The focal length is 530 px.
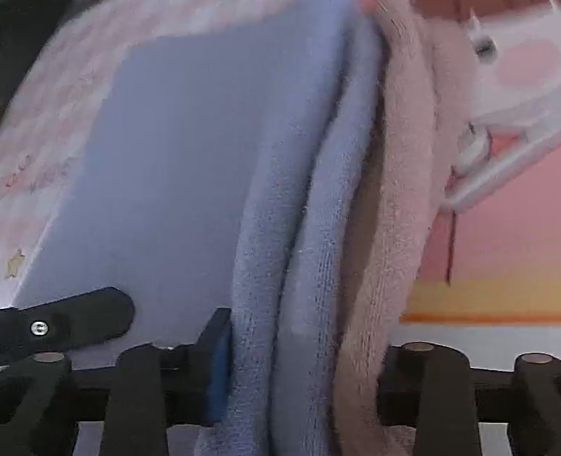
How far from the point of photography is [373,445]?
4.27 inches

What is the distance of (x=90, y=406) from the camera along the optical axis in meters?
0.086

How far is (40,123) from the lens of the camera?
0.488m

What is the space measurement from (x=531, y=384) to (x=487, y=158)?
0.124m

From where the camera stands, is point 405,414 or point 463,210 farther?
point 463,210

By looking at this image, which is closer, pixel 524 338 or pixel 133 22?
pixel 524 338

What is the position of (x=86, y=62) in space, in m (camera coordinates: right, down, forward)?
(-0.192, -0.162, 0.492)

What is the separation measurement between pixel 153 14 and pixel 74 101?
0.107m

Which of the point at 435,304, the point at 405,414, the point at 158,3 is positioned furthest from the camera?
the point at 158,3

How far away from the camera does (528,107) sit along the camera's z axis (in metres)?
0.184

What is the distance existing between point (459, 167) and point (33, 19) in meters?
0.651

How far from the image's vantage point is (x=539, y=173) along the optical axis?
17.0cm

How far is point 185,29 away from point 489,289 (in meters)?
0.318

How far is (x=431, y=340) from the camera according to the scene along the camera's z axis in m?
0.166

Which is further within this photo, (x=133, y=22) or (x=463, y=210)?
(x=133, y=22)

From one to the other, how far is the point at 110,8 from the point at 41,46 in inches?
6.39

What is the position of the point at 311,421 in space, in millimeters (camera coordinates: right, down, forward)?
(7, 43, 114)

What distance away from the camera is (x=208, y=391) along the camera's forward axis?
9.3cm

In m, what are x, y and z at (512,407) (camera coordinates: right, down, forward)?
(0.040, 0.031, 0.083)

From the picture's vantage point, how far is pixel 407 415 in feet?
0.306

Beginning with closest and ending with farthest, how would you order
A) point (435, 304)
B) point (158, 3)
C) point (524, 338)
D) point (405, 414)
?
point (405, 414) < point (524, 338) < point (435, 304) < point (158, 3)

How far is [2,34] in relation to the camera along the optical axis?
2.026ft
